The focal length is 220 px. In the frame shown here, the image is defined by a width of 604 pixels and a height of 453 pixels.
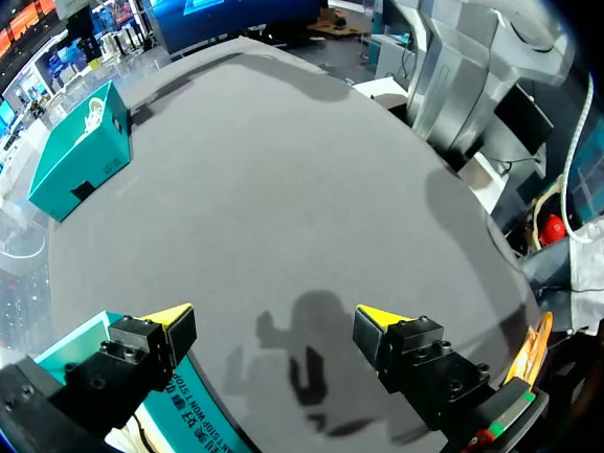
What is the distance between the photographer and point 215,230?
0.335 meters

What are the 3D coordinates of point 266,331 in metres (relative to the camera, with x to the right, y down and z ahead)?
(-0.046, 0.142, 0.274)

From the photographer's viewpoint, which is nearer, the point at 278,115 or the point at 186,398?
the point at 186,398

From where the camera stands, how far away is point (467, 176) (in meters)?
0.681

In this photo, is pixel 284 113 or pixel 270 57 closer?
pixel 284 113

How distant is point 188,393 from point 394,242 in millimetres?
363

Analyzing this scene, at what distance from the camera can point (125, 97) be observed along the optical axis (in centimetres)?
56.9

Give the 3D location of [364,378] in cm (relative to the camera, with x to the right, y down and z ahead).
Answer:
(9.2, 20.9, 24.6)

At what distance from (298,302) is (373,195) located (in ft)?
0.709

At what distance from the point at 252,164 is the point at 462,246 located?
41.8 centimetres

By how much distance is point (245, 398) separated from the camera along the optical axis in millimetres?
230

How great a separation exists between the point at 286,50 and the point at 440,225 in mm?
3046

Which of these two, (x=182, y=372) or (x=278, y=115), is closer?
(x=182, y=372)

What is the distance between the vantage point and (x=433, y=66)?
484 millimetres

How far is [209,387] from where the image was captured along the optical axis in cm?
23.2

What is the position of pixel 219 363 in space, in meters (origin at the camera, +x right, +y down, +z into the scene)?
(-0.111, 0.192, 0.250)

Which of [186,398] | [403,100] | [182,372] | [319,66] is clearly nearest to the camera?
[186,398]

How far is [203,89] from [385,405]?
844 millimetres

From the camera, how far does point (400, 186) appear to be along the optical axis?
1.233 feet

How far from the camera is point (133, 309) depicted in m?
0.270

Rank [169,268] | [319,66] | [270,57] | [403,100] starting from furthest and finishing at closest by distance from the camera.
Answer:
[319,66] > [403,100] > [270,57] > [169,268]

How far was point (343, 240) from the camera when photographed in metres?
0.332

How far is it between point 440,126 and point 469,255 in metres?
0.542
